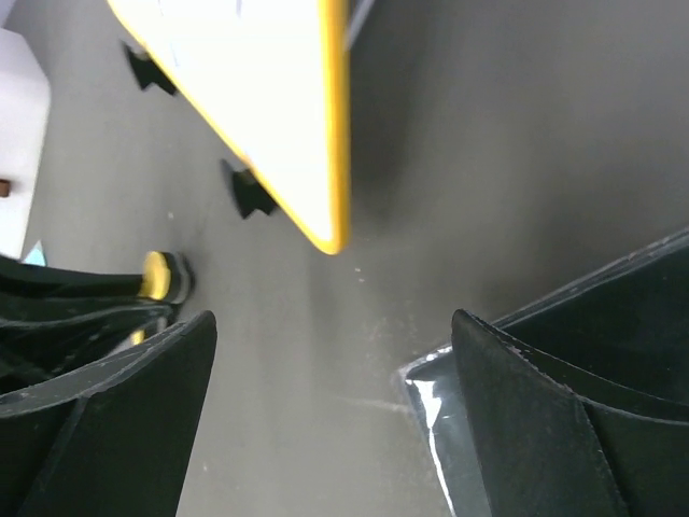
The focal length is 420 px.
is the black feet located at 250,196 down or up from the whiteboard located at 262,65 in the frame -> Down.
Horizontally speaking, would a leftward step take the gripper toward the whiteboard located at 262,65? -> Yes.
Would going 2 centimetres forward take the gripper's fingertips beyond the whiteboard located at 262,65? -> No.
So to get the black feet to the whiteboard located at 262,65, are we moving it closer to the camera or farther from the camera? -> Closer.
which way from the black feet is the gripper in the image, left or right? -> Right.
